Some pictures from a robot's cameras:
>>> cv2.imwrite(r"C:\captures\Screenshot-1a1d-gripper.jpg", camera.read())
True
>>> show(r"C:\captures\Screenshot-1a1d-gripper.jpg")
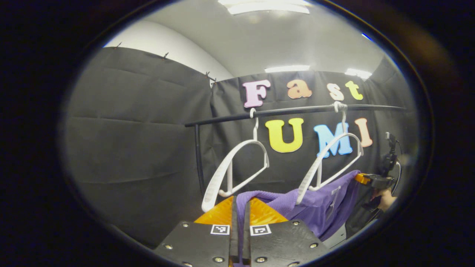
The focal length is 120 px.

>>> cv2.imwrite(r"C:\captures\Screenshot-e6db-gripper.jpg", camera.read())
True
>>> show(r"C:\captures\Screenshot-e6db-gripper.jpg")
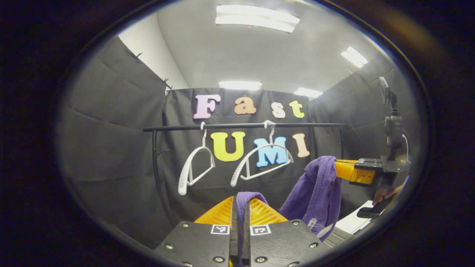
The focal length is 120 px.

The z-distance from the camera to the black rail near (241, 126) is 421 mm.
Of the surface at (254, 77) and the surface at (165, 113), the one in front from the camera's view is the surface at (165, 113).
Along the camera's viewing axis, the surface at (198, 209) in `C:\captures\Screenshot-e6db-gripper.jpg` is 816 mm out.
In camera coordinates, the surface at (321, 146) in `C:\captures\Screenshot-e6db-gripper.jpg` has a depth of 978 mm.
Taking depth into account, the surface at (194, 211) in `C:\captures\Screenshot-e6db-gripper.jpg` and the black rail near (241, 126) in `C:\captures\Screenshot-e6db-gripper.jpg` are 987 mm apart.
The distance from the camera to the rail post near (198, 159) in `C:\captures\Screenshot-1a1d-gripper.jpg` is 433 mm.
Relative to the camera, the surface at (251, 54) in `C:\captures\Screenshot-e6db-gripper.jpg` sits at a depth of 1987 mm.
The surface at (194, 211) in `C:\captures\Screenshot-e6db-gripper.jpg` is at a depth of 804 mm.
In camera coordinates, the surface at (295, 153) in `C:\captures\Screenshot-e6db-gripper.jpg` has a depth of 1005 mm.
